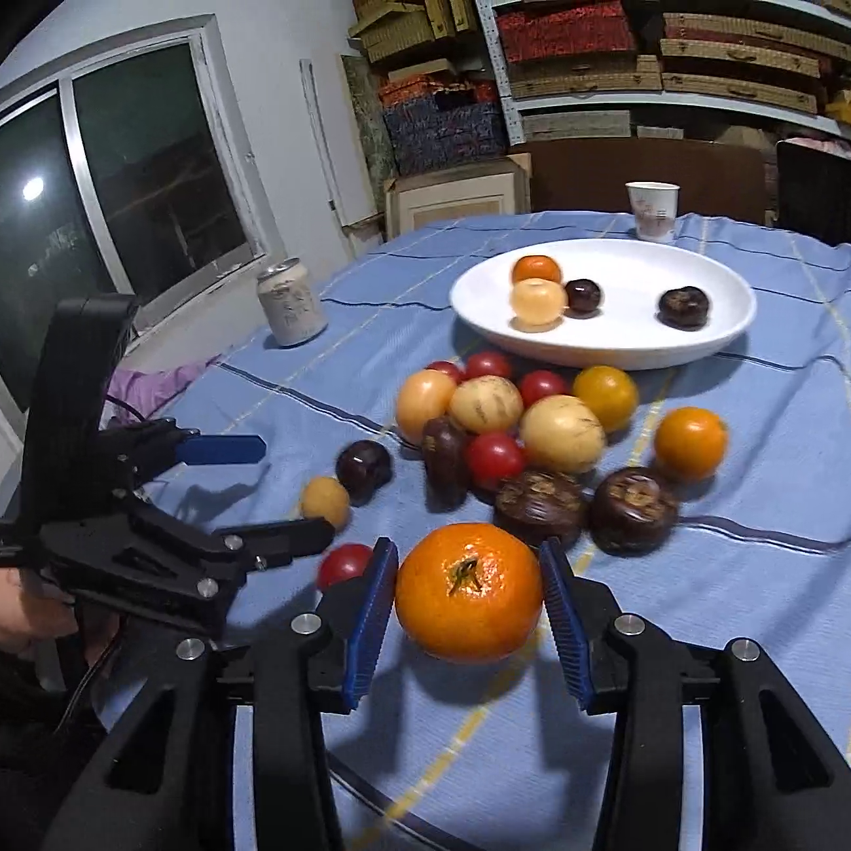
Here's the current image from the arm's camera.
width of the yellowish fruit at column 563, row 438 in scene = 3.8cm
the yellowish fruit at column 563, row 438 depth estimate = 18.3cm
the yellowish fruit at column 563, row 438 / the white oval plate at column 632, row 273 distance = 27.9cm
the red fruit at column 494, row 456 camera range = 19.2cm
